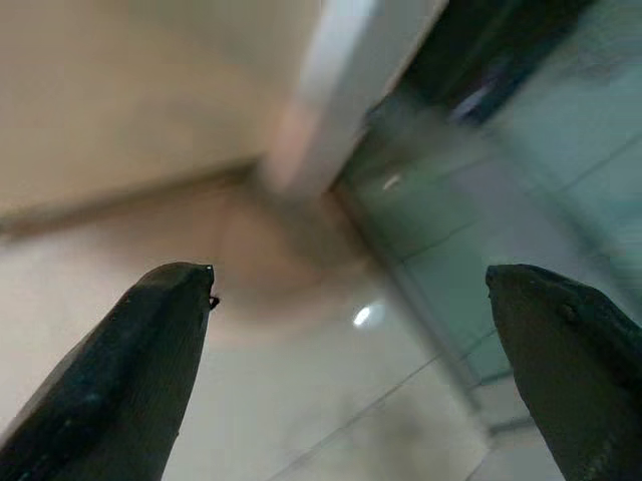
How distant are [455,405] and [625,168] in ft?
2.163

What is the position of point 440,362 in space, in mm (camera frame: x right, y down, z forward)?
(236, 257, 806)

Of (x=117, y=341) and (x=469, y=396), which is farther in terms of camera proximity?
(x=469, y=396)

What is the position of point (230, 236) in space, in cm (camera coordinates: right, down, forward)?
(-17.7, 0.8, 79.0)

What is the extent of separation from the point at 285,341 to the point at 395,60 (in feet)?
1.789

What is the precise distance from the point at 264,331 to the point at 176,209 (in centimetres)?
28.9

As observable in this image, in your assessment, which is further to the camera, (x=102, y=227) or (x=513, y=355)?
(x=102, y=227)

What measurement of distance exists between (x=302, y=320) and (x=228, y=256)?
0.186 metres

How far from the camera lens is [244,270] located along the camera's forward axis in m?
0.771

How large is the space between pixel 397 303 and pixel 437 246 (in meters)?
0.193

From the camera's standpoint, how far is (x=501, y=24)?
3.252 ft

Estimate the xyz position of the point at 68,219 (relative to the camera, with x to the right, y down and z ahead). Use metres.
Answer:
(-0.465, -0.024, 0.747)

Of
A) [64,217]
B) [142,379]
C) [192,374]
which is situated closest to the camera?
[142,379]

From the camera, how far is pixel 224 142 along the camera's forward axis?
0.793m

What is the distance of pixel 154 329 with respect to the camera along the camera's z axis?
67mm

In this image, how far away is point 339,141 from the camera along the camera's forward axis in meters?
0.844

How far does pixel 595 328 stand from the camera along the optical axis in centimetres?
6.7

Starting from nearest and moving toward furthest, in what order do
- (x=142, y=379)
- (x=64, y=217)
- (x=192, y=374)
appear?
(x=142, y=379)
(x=192, y=374)
(x=64, y=217)

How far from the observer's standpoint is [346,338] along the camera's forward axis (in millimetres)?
779

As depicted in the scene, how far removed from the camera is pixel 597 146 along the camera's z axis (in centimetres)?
96.7

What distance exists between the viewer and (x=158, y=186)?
2.627ft

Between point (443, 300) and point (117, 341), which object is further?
point (443, 300)

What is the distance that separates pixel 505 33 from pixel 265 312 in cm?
88.5
